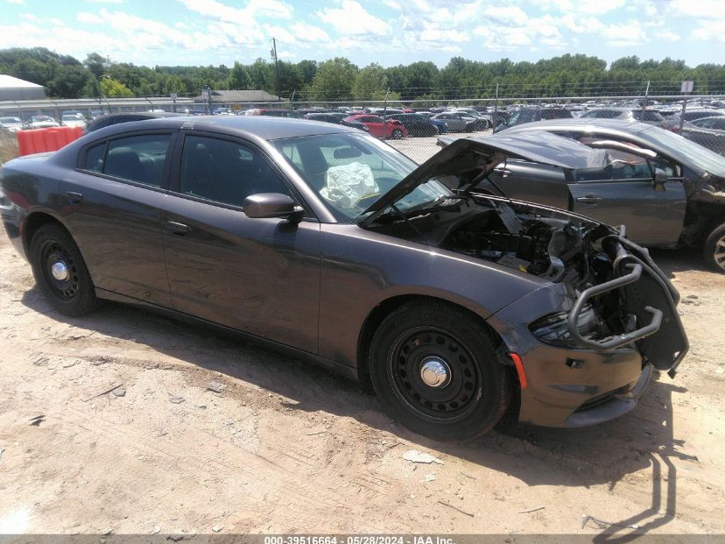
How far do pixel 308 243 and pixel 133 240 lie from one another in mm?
1568

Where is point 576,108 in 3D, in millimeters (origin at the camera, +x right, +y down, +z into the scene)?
(8596, -6573, 21119)

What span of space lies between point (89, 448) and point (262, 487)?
3.48 ft

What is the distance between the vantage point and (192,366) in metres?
3.80

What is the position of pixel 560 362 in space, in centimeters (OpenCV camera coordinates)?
(94, 43, 250)

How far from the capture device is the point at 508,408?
112 inches

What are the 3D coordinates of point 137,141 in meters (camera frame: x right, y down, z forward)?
(-1.72, -1.00, 4.05)

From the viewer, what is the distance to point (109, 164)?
416 cm

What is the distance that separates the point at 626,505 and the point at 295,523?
155cm

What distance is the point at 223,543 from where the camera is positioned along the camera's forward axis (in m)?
2.28

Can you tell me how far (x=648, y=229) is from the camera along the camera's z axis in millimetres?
5812

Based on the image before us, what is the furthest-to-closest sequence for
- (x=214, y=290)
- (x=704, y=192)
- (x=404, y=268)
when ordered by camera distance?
(x=704, y=192) > (x=214, y=290) > (x=404, y=268)

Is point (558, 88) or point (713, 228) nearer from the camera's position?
point (713, 228)

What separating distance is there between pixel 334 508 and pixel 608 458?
1.50 m

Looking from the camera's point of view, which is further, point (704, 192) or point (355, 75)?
point (355, 75)

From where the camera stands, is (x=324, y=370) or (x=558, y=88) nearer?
(x=324, y=370)

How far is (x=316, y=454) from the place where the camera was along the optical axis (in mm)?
2874

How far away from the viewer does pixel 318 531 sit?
235 cm

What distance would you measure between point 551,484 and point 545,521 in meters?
0.28

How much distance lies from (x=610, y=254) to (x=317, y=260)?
6.15 ft

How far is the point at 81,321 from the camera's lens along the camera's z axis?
4.57 meters

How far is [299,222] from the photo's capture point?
3.18m

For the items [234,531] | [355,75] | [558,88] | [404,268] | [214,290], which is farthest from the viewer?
[355,75]
